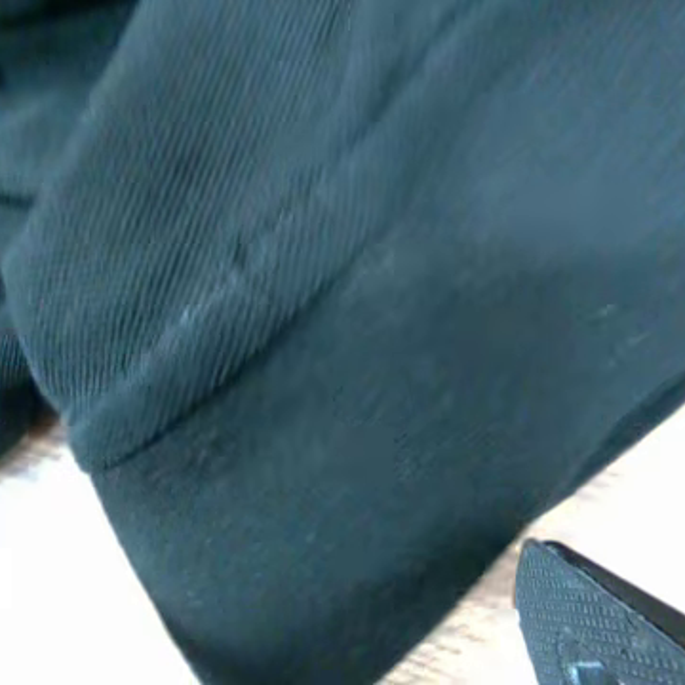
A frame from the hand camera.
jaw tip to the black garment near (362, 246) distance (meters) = 0.055
